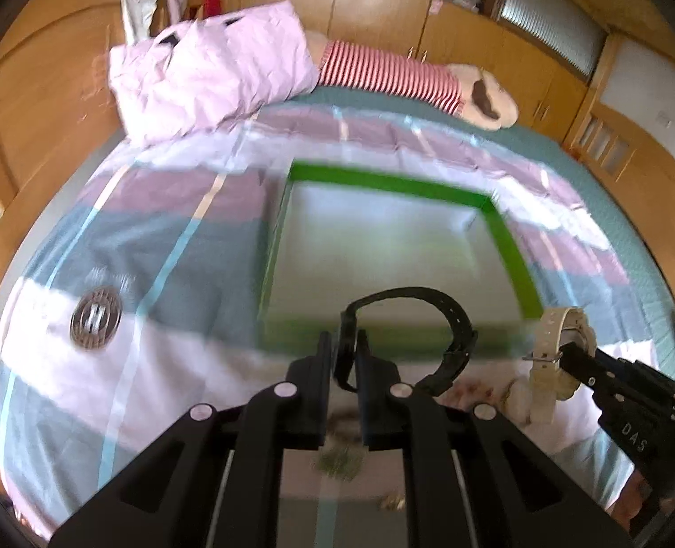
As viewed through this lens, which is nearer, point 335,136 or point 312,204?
point 312,204

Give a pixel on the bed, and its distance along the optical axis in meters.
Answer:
[185,235], 0.305 meters

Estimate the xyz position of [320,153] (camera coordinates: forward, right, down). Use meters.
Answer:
(0.458, -0.031, -0.217)

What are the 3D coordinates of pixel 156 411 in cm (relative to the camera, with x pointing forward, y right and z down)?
(18.2, -16.1, 12.4)

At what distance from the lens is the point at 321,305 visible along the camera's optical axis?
277 millimetres

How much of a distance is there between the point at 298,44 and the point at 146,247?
63.9cm

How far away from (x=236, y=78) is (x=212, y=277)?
0.453 meters

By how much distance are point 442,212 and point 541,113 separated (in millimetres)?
1364

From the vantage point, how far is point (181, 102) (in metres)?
0.407

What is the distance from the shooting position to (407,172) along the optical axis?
1.510 feet

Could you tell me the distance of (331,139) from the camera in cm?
49.9

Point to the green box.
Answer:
[510,248]

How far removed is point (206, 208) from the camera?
336 mm

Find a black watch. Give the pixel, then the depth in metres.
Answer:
(412, 337), 0.222 metres

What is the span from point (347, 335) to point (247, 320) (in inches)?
6.51

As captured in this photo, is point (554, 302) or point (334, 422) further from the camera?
point (554, 302)

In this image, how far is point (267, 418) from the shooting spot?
2.57 inches

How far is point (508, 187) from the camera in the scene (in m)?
0.508

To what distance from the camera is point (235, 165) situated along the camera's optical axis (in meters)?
0.401

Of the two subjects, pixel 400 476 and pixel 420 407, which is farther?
pixel 400 476
